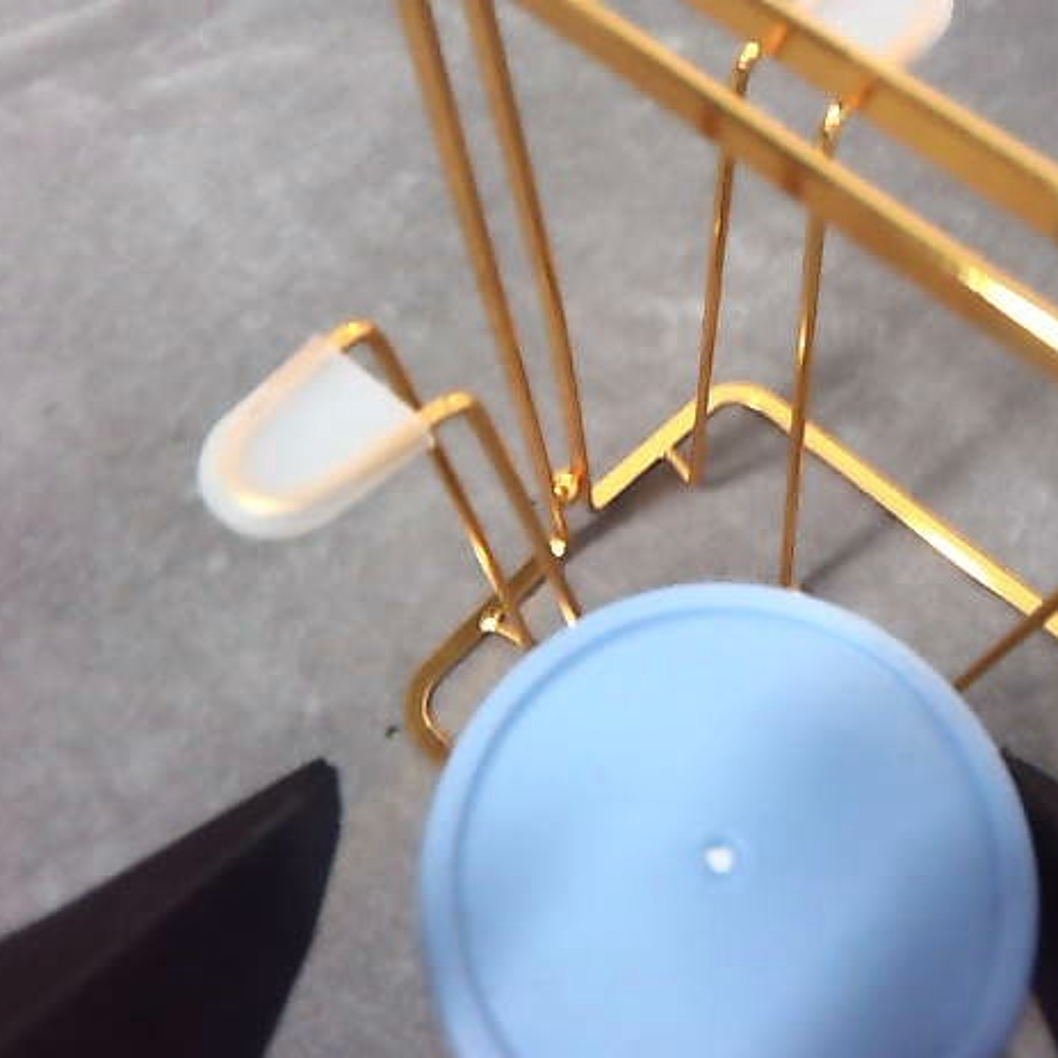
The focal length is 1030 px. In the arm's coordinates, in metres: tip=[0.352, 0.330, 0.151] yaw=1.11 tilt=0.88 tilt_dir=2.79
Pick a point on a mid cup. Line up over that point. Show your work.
Mid cup: at (728, 844)
Going straight down, the gripper lands at: (667, 790)
Error right in the image ≈ 0.008 m
Error up in the image ≈ -0.012 m
Image right, in the arm's axes = (cos(yaw), sin(yaw)) = (cos(1.11), sin(1.11)) = (0.445, 0.896)
Image up, in the arm's axes = (-sin(yaw), cos(yaw)) = (-0.896, 0.445)
Move = error right × image right + error up × image up = 0.008 × (0.445, 0.896) + (-0.012) × (-0.896, 0.445) = (0.014, 0.002) m
Goal = tip + move = (0.352, 0.330) + (0.014, 0.002) = (0.366, 0.332) m
Distance to move = √(0.014² + 0.002²) = 0.014 m
Lined up to begin with (within 0.02 m)? 0.014 < 0.02, so yes
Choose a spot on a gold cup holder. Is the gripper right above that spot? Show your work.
Gold cup holder: at (993, 286)
Going straight down, the gripper lands at: (667, 790)
Error right in the image ≈ 0.033 m
Error up in the image ≈ 0.029 m
Image right, in the arm's axes = (cos(yaw), sin(yaw)) = (cos(1.11), sin(1.11)) = (0.445, 0.896)
Image up, in the arm's axes = (-sin(yaw), cos(yaw)) = (-0.896, 0.445)
Move = error right × image right + error up × image up = 0.033 × (0.445, 0.896) + 0.029 × (-0.896, 0.445) = (-0.011, 0.042) m
Goal = tip + move = (0.352, 0.330) + (-0.011, 0.042) = (0.341, 0.372) m
Distance to move = √((-0.011)² + 0.042²) = 0.043 m
Lined up (within 0.02 m)? 0.043 ≥ 0.02, so no
